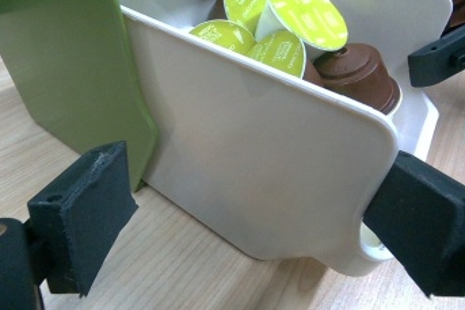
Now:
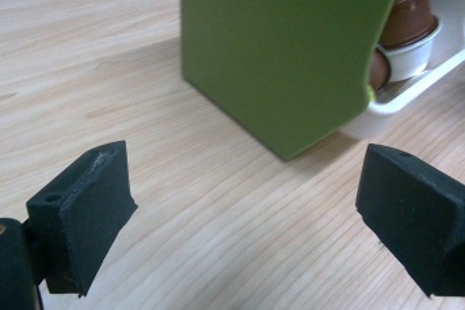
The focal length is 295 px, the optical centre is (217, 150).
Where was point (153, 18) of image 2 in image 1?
hidden
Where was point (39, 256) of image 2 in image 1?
on the gripper
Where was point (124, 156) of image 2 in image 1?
on the gripper
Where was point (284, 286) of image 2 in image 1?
out of view
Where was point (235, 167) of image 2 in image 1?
hidden
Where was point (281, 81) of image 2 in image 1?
[96, 119]
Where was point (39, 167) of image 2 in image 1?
out of view
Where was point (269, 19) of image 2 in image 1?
[62, 62]
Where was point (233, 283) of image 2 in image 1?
out of view
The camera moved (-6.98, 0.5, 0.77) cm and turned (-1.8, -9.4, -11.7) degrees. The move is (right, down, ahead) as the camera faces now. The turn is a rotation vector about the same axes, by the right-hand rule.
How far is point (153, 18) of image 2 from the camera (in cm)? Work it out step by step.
Match in image 1: hidden, so can't triangulate
Estimated depth ≈ 32.4 cm
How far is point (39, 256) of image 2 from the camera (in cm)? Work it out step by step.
Match in image 1: it moves with the camera, so can't triangulate
Estimated depth ≈ 6.5 cm
